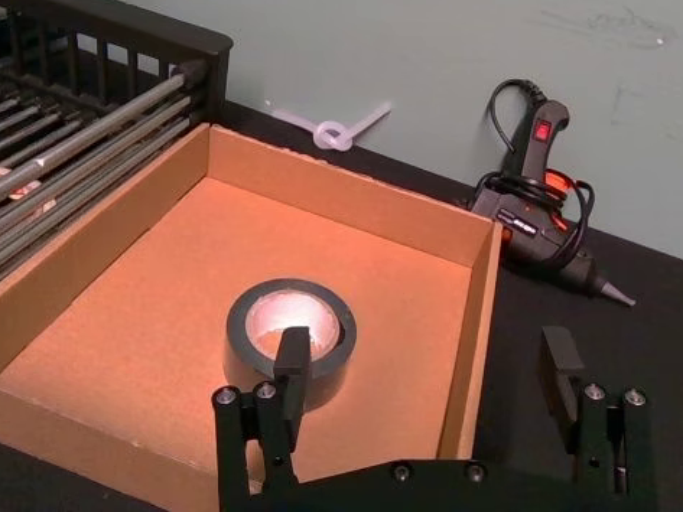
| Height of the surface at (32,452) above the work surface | 0.0 centimeters |
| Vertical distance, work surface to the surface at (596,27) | 14.5 centimeters |
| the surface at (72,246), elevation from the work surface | 3.3 centimeters |
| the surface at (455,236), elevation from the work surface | 2.0 centimeters |
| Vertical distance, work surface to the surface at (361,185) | 3.3 centimeters |
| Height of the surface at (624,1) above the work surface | 16.5 centimeters |
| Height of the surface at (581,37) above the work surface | 13.6 centimeters |
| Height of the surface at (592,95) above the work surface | 10.1 centimeters |
